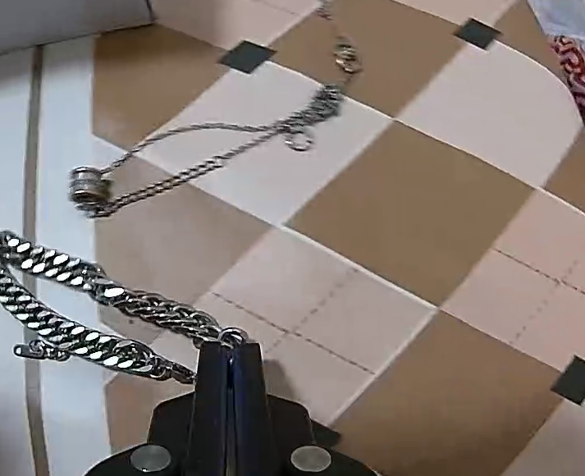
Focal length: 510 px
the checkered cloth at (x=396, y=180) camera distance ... 5.9 inches
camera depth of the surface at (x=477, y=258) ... 5.6 inches
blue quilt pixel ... no blue quilt visible
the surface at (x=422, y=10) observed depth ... 6.6 inches
